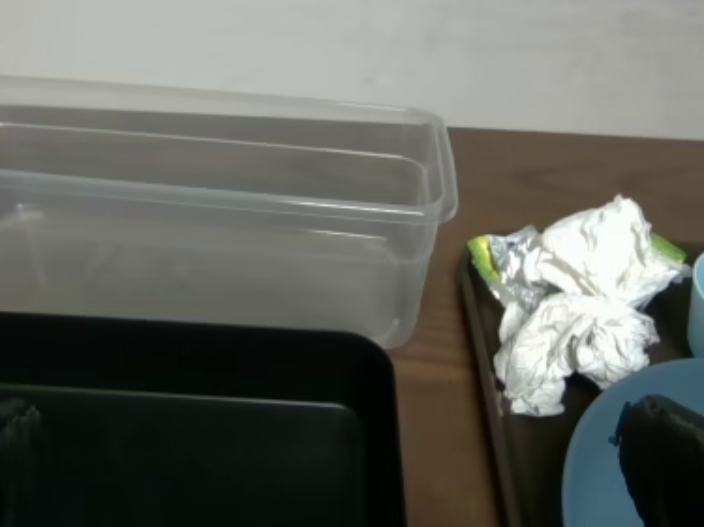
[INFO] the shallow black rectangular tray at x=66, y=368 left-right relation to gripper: left
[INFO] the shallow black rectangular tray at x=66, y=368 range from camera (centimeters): 30.0
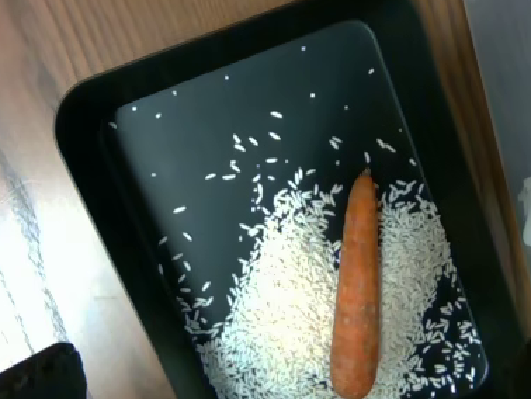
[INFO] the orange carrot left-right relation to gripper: right
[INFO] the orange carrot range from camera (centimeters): 25.6
